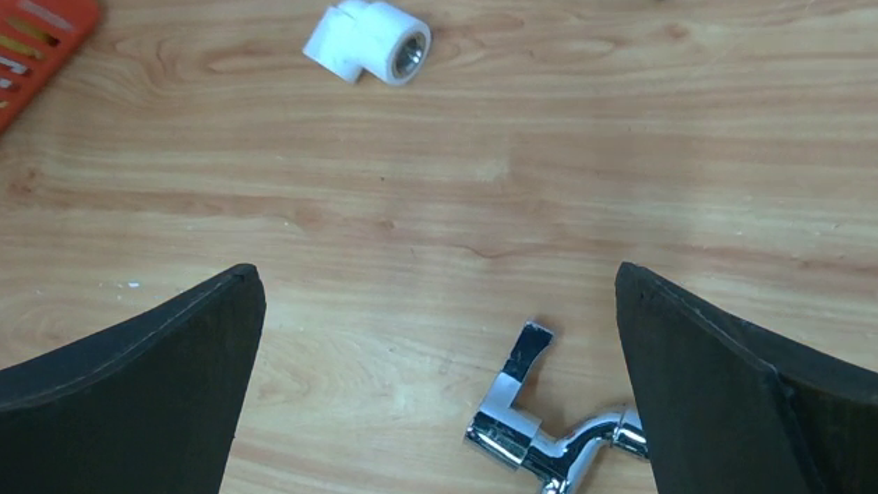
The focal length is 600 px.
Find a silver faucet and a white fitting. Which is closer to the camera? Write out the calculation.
Silver faucet: pixel (506, 433), depth: about 27.5 cm
White fitting: pixel (370, 38), depth: about 31.6 cm
Depths: 27.5 < 31.6
Closer to the camera: silver faucet
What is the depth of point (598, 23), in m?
0.317
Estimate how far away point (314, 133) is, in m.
0.359
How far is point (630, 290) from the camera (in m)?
0.136
